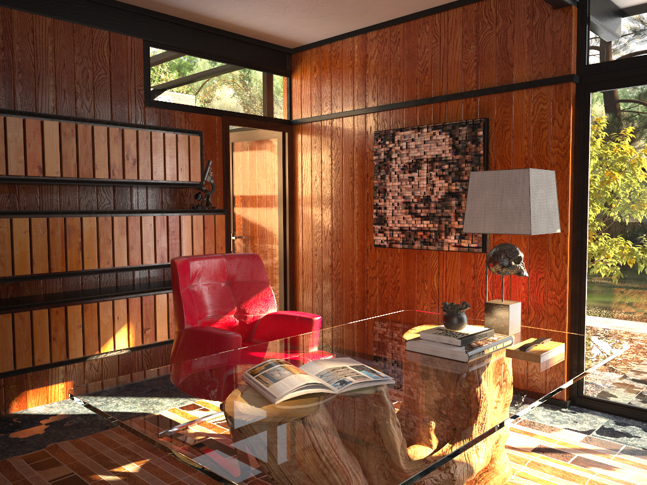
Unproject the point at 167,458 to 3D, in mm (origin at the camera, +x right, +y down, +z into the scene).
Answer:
(-755, 1045, 2705)

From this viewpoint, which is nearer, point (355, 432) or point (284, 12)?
point (355, 432)

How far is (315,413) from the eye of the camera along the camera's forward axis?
5.13 feet

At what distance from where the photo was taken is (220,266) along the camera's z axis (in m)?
3.10

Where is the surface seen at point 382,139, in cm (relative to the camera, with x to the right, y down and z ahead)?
(44, -76, 415)

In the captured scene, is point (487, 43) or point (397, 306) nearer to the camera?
point (487, 43)

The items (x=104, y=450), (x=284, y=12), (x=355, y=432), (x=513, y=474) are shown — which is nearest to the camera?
(x=355, y=432)

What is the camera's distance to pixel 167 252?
3729mm

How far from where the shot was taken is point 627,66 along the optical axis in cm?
311

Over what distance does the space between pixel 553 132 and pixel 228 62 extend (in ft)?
8.14

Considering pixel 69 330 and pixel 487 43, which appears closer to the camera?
pixel 69 330

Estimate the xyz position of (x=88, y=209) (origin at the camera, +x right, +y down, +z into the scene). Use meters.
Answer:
(-1.52, -0.21, 3.62)

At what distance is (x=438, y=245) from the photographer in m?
3.85

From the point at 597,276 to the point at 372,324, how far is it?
1486mm

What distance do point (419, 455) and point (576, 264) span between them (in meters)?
2.45

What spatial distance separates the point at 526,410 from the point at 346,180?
307cm

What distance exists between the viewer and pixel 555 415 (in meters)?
3.25

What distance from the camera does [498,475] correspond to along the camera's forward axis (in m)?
2.40

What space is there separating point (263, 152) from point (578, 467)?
11.5 feet

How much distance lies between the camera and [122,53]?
375 cm

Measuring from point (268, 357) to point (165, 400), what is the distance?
54cm

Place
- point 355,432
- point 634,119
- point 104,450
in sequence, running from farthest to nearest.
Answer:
point 634,119 → point 104,450 → point 355,432

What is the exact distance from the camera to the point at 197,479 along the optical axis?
2.49 metres
